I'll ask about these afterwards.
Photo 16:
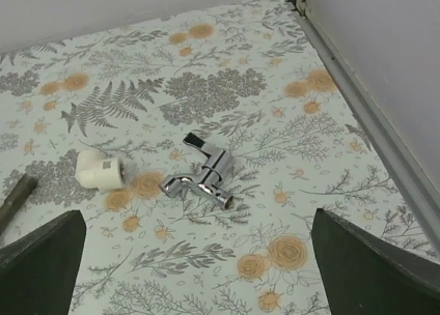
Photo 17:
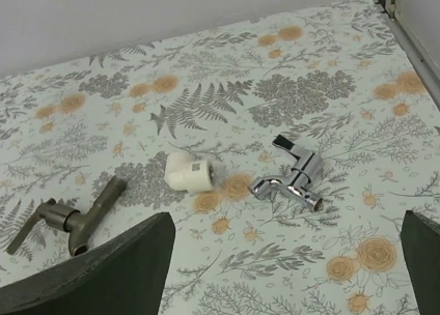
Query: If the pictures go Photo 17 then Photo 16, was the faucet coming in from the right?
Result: yes
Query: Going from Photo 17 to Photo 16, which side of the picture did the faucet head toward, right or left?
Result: left
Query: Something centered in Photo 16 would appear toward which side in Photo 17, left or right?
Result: right
